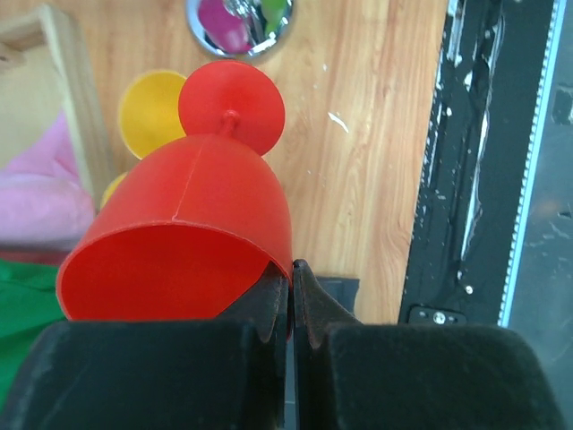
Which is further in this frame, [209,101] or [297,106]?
[297,106]

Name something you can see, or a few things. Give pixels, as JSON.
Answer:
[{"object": "red wine glass", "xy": [179, 237]}]

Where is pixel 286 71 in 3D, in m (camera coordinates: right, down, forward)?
(-0.008, -0.191, 0.453)

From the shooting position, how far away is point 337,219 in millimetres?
453

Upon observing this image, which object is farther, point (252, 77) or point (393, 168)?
point (393, 168)

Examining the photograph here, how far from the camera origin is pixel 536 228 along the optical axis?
0.415 meters

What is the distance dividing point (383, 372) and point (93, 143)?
52.6cm

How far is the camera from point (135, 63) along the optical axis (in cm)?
48.3

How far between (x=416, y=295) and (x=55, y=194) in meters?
0.409

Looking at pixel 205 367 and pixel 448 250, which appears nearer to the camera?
pixel 205 367

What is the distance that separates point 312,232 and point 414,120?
190 millimetres

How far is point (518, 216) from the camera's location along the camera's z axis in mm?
417

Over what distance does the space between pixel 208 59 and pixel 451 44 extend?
31.1 centimetres

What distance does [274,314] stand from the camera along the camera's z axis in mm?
83

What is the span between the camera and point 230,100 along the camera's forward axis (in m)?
0.231

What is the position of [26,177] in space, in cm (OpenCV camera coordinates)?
(-22.9, -3.5, 29.7)

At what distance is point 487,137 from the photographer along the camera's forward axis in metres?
0.417

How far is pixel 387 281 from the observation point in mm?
447
